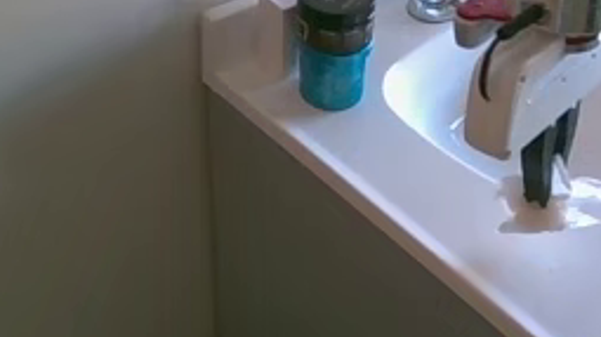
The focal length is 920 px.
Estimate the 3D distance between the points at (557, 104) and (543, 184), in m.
0.08
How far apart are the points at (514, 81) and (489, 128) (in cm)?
4.2
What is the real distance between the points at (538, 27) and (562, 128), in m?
0.13
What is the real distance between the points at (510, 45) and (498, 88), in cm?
3.0
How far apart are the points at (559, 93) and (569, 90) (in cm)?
1.5
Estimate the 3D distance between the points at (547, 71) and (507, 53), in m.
0.05
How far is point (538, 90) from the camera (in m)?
0.66
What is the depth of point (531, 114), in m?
0.66
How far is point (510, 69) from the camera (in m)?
0.62
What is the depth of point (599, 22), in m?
0.64
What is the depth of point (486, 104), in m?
0.64
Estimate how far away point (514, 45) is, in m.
0.63
